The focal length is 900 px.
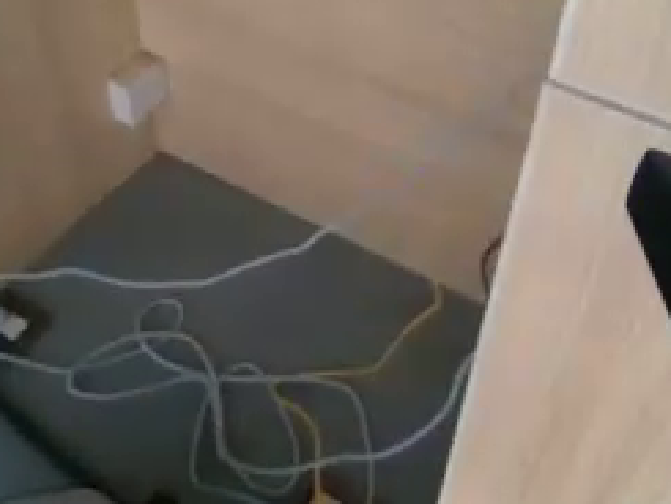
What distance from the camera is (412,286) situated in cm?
135.3

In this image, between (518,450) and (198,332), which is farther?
(198,332)

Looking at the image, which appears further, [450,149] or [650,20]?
[450,149]

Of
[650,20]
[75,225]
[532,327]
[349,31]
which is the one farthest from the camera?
[75,225]

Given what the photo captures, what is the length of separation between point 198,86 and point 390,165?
340 millimetres

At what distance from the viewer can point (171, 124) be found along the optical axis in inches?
58.23

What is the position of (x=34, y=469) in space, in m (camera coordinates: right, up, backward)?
(-0.408, -0.298, -1.186)

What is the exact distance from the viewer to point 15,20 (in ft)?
3.687

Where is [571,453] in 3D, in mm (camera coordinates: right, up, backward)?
(129, -112, -522)

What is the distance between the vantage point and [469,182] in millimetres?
1187

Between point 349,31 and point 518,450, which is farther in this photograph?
point 349,31

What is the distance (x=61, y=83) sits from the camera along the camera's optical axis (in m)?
1.253

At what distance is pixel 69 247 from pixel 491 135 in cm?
69.7

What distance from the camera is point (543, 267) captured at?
427 mm

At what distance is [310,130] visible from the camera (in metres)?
1.294

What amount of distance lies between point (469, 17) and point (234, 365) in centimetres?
58.2

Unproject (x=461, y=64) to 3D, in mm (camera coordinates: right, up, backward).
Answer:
(145, 218, -1070)

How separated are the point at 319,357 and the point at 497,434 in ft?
2.442

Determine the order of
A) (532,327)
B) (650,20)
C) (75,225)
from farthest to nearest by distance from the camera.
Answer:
(75,225)
(532,327)
(650,20)

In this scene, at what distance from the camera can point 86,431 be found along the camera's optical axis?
48.64 inches

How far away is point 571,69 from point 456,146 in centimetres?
83.2

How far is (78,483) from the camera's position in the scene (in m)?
1.184

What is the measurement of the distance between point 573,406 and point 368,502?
28.46 inches
